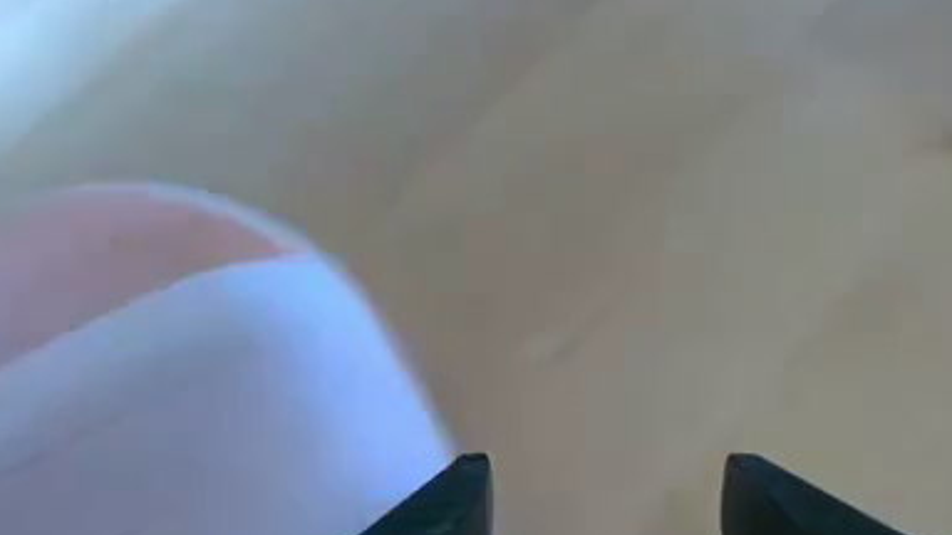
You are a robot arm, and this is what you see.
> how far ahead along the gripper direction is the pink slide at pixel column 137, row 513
approximately 4.7 centimeters
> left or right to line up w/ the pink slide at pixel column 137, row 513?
left
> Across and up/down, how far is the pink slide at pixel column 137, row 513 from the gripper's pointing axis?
left 8.8 centimeters, down 3.3 centimeters
